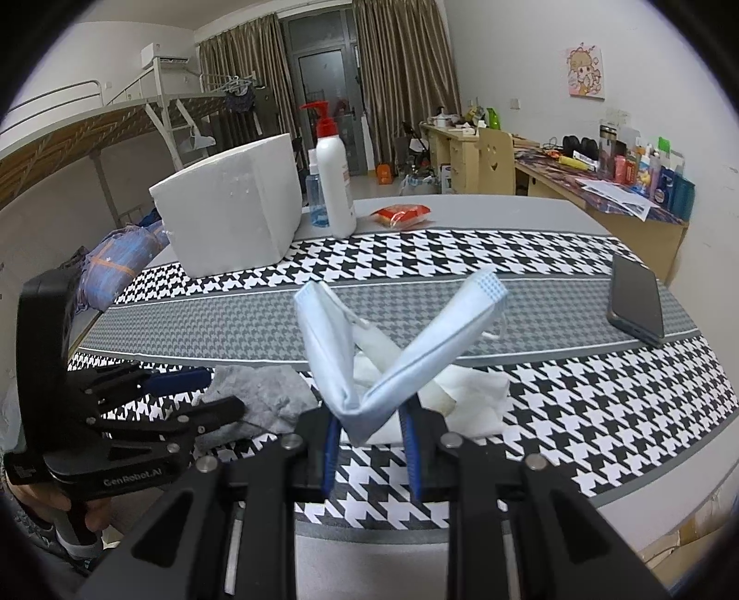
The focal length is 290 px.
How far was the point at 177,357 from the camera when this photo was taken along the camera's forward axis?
0.804ft

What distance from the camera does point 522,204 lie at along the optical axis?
44.5 centimetres

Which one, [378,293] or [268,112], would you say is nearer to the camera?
[378,293]

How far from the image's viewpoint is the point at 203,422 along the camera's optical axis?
0.457 ft

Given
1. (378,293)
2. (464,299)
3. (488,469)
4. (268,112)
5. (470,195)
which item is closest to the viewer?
(488,469)

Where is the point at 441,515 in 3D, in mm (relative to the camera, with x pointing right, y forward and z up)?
(40, 124, -111)

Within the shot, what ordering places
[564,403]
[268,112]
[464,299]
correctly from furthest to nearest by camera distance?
1. [268,112]
2. [564,403]
3. [464,299]

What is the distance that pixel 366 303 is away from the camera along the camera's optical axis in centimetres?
27.3

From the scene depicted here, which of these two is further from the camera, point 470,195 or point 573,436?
point 470,195

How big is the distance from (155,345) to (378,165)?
3321 mm

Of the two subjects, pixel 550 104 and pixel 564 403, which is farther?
pixel 550 104

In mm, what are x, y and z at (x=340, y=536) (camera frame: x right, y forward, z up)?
(-16, 121, -123)

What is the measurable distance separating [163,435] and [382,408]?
123 millimetres

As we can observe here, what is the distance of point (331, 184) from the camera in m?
0.339

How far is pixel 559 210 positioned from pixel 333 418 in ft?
1.801

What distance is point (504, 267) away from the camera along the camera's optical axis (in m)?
0.294

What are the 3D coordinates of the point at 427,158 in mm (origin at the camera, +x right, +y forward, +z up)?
(615, 2660, 1668)

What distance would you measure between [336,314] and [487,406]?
0.113 metres

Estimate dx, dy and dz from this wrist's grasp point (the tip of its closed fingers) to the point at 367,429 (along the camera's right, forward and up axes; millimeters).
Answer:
(-2, -31, -6)

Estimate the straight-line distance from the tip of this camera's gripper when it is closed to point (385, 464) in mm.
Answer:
60

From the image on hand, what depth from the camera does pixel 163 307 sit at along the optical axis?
1.072 feet

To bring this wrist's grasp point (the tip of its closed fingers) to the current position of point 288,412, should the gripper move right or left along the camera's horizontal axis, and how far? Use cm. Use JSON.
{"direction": "left", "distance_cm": 5.6}

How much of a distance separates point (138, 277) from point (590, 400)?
0.706 m

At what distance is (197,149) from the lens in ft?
5.172

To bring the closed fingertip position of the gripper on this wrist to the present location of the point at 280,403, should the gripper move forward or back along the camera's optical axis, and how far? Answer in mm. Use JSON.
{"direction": "forward", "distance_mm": 53}

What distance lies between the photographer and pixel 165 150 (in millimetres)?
2155

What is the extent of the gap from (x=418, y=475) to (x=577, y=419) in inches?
6.26
